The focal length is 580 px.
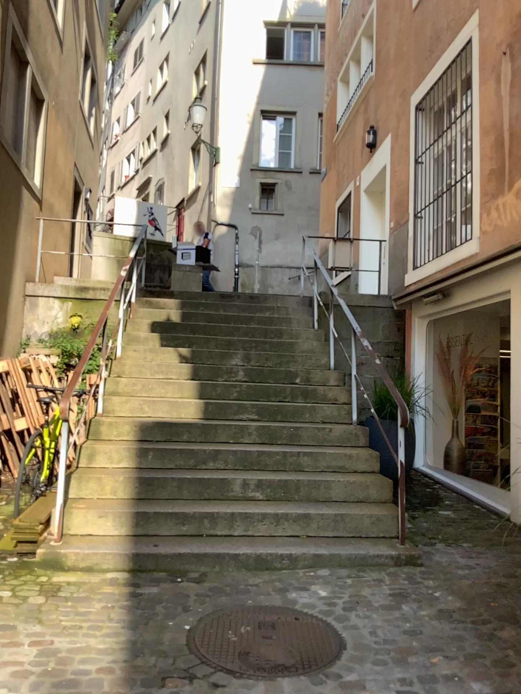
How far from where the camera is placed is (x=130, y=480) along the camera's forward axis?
4211 millimetres

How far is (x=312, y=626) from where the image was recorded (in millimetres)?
2791

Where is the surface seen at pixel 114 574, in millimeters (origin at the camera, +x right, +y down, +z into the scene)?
(-846, 1317, 3301)

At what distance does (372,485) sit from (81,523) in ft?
6.88

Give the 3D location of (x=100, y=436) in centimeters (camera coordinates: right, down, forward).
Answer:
(-134, 76, 477)

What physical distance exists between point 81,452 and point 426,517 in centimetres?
279

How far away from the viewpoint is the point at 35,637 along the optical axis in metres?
2.60

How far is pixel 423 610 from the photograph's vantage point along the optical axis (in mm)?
2984

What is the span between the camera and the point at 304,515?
4.03 m

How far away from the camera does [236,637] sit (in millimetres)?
2670

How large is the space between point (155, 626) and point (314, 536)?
1.43m

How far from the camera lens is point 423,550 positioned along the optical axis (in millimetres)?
3881

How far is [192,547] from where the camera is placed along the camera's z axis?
3.62 meters

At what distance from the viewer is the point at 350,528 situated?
155 inches

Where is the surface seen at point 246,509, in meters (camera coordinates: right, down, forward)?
(-0.10, 1.15, 4.02)
